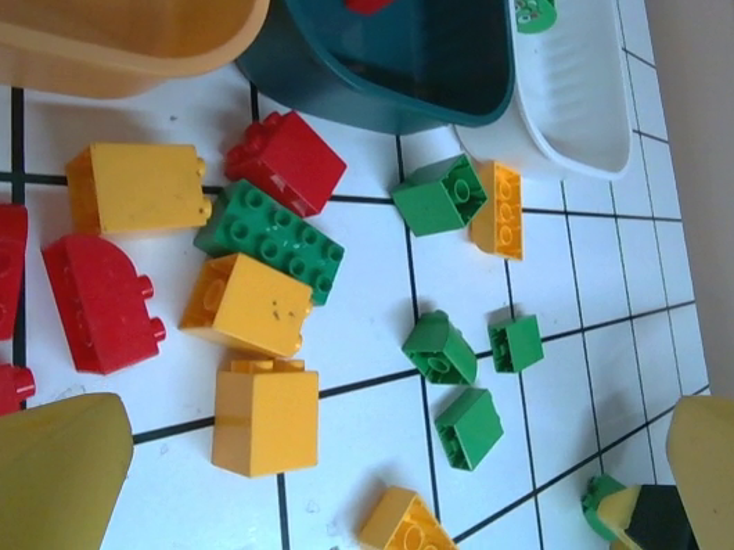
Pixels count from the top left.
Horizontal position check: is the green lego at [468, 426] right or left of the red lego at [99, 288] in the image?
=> right
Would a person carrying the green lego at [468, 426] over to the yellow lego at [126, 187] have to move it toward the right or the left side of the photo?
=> left
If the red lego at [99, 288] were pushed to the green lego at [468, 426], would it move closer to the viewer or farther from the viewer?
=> farther
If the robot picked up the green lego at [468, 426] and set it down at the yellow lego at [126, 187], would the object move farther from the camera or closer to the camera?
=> closer
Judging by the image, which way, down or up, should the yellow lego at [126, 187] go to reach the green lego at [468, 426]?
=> down
